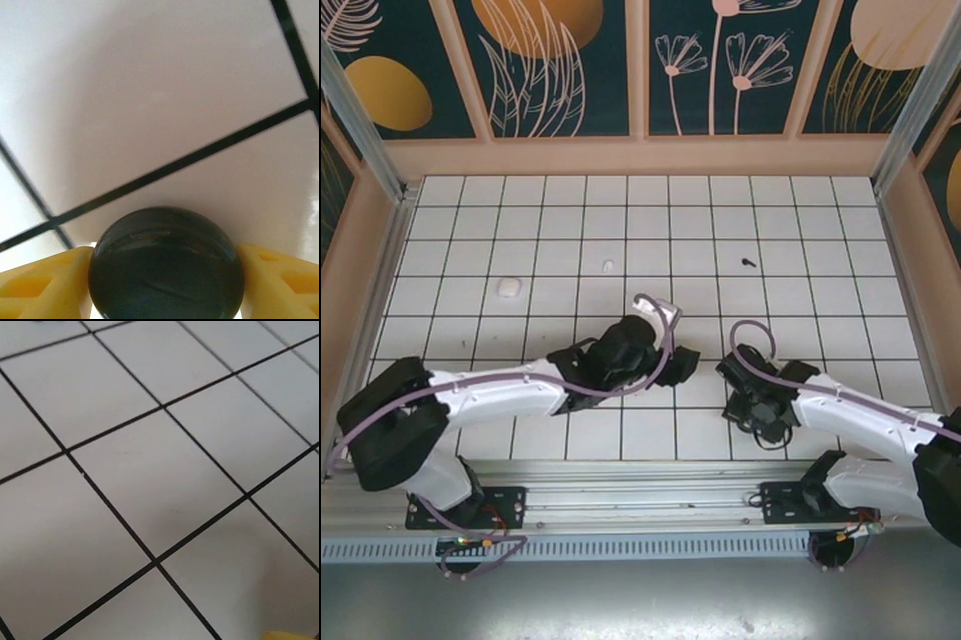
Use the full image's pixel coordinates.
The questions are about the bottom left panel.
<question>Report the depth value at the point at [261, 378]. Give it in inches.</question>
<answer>15.9</answer>
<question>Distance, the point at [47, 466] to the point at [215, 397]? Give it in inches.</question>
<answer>6.9</answer>
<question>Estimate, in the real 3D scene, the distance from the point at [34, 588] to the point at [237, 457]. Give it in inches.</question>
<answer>7.7</answer>
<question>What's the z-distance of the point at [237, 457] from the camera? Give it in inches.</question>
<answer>12.9</answer>
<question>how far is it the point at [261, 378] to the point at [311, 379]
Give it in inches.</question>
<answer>2.5</answer>
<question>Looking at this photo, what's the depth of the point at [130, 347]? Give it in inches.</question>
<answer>14.2</answer>
